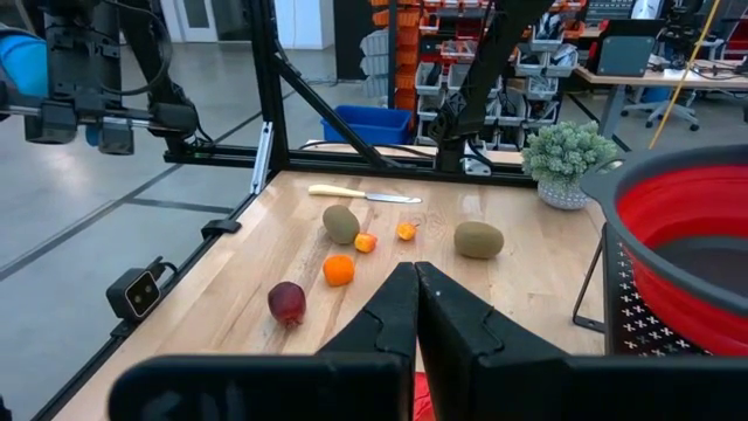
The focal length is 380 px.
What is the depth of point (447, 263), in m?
0.55
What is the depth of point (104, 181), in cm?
267.9
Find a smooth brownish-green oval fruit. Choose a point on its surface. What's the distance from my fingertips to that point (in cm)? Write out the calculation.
Where the fingertips would meet: pixel (412, 276), depth ≈ 10.9 cm
Smooth brownish-green oval fruit: pixel (339, 218), depth ≈ 57.9 cm
Forward = object depth - fingertip depth = 57.9 - 10.9 = 47.0 cm
Right of the fingertips ≈ -6.6 cm
Down from the fingertips ≈ -0.9 cm
Total distance = sqrt(forward^2 + right^2 + down^2) = sqrt(47.0^2 + (-6.6)^2 + (-0.9)^2) = 47.5 cm
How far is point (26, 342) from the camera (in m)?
1.48
